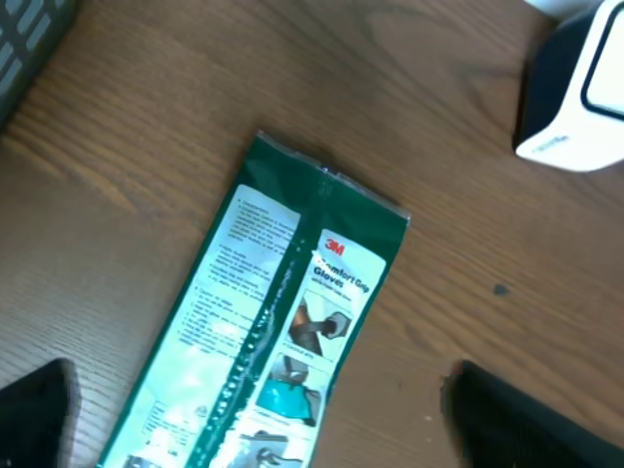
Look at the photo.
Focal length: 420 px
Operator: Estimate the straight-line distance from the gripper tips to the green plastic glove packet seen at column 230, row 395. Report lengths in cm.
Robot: around 20 centimetres
